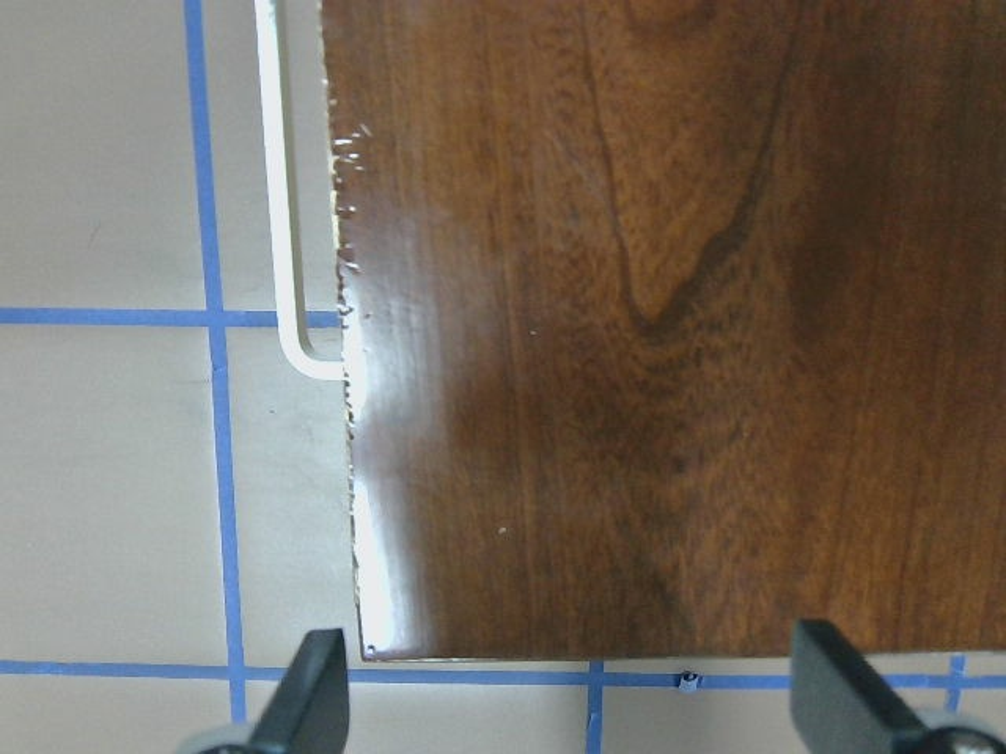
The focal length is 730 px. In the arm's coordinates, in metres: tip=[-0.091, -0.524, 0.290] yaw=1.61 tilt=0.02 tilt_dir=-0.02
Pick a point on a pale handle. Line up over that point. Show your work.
Pale handle: pixel (280, 203)
Where the gripper would land: (546, 518)
Offset right in the picture ≈ -0.099 m
Offset up in the picture ≈ 0.110 m
Picture right, in the arm's axes = (cos(yaw), sin(yaw)) = (cos(1.61), sin(1.61)) = (-0.039, 0.999)
Picture up, in the arm's axes = (-sin(yaw), cos(yaw)) = (-0.999, -0.039)
Move = offset right · picture right + offset up · picture up = -0.099 · (-0.039, 0.999) + 0.110 · (-0.999, -0.039) = (-0.106, -0.103) m
New position = tip + move = (-0.091, -0.524) + (-0.106, -0.103) = (-0.197, -0.627) m
Distance to move = √((-0.106)² + (-0.103)²) = 0.148 m
Lined up before moving (within 0.02 m)? 0.148 ≥ 0.02, so no
